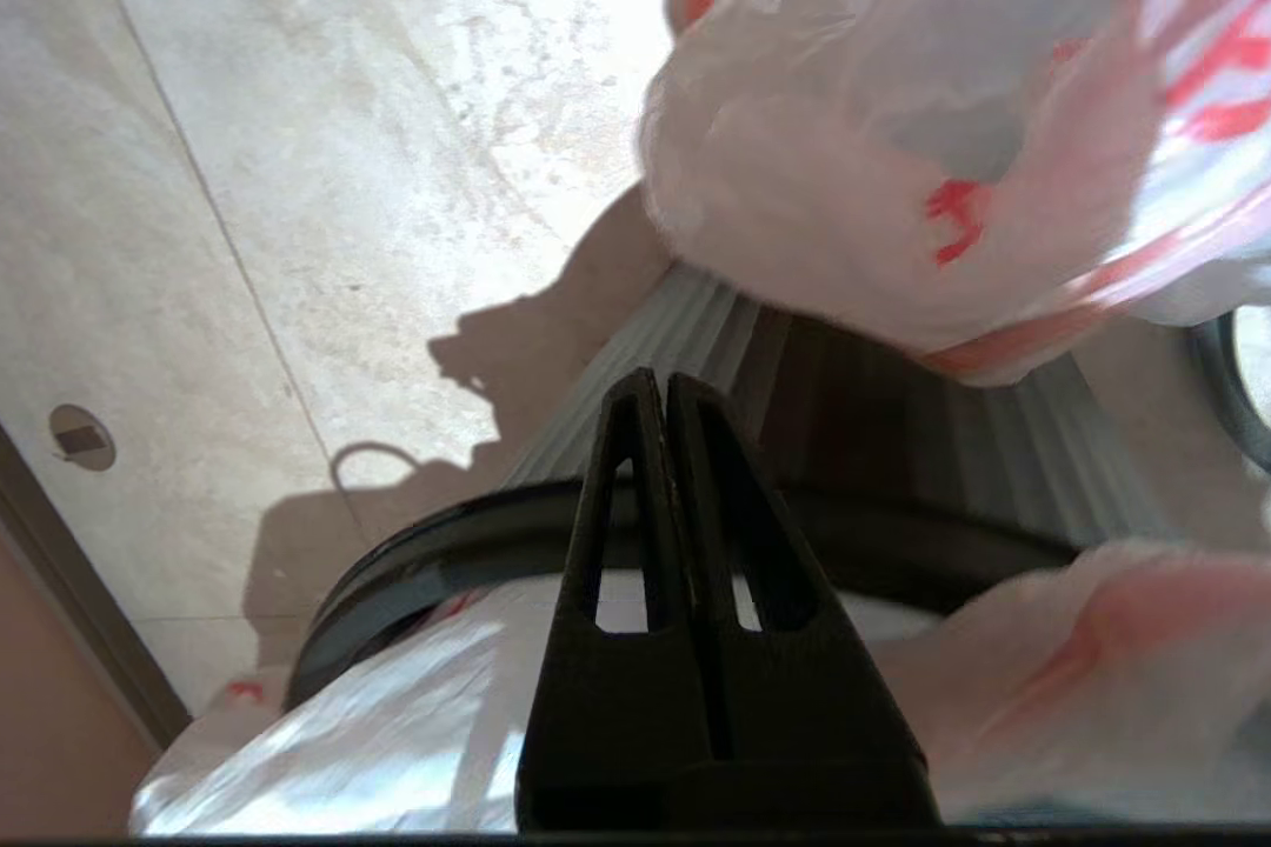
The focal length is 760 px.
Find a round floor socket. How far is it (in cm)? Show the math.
Pixel: (86, 445)
Edge pixels: (71, 405), (93, 469)
Span in pixels = √((93 − 71)² + (469 − 405)²) = 68 px
Real span ≈ 5.5 cm
Depth = focal length × real span ÷ span in pixels = 760 × 5.5 ÷ 68 = 61.5 cm
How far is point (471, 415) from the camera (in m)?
0.479
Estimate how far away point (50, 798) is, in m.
0.632
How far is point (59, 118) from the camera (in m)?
0.456
